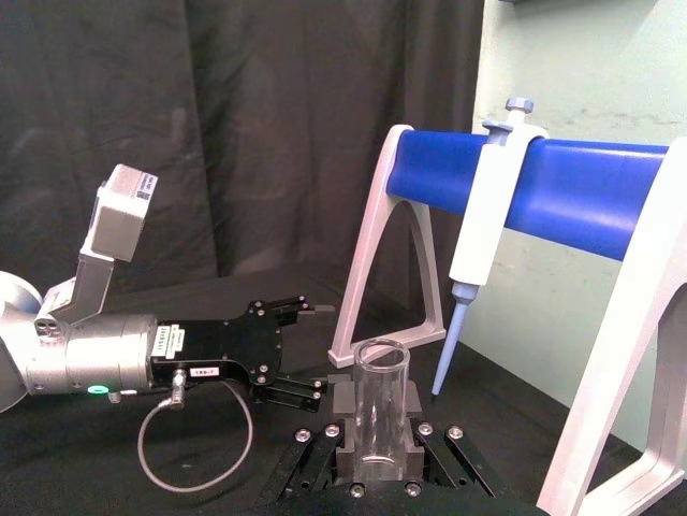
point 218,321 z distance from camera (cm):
35
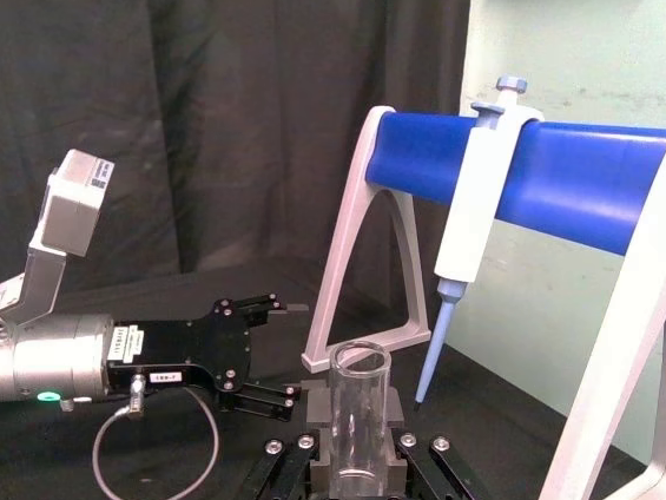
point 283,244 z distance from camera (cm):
86
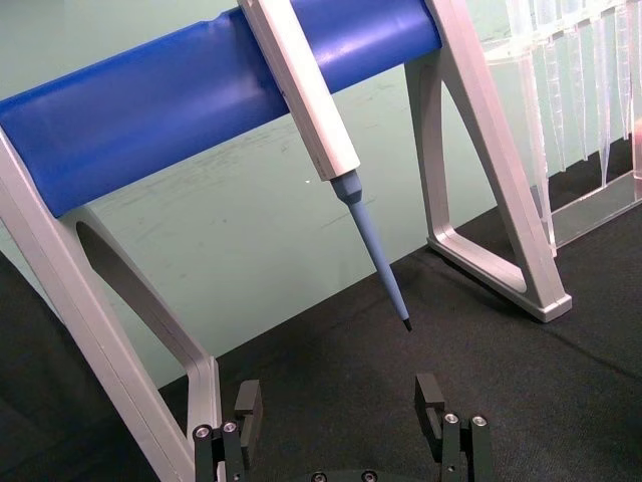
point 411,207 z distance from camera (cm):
79
